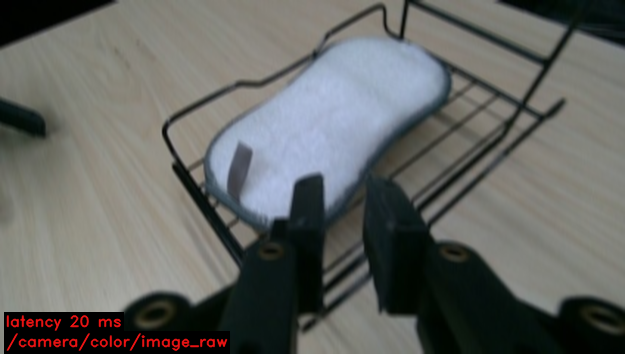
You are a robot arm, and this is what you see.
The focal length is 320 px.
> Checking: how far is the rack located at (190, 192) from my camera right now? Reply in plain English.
It's about 182 millimeters away.
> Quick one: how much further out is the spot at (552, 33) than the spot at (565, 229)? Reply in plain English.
Depth difference is 109 millimeters.
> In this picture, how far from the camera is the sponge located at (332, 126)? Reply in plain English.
184 millimeters, roughly.
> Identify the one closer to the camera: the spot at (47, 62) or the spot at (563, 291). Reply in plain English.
The spot at (563, 291), I think.
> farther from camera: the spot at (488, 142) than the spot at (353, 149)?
Yes
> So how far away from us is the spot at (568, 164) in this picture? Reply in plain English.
About 216 millimeters from the camera.
